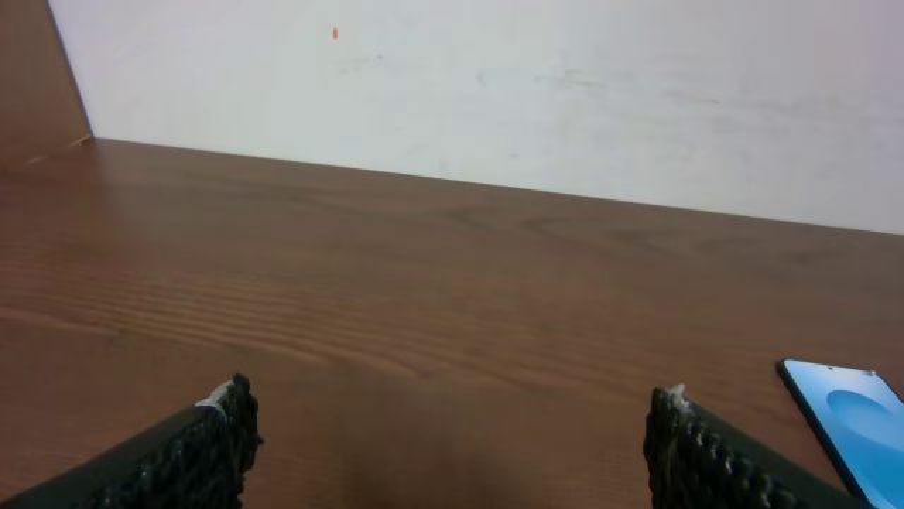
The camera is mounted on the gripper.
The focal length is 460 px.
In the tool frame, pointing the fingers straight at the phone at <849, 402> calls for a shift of 0.281 meters right and 0.164 meters down.
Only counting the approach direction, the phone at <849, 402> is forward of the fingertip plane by 0.175 meters.
